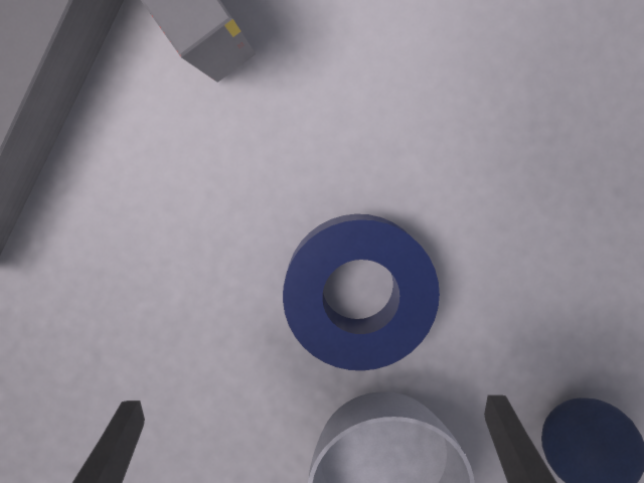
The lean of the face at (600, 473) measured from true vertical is 68 deg.
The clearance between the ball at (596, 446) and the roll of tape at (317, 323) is 70 millimeters.
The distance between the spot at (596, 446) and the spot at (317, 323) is 122 millimeters.
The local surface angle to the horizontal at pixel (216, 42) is 90 deg.
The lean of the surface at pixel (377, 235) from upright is 90 deg.
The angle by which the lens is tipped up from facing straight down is 10 deg.
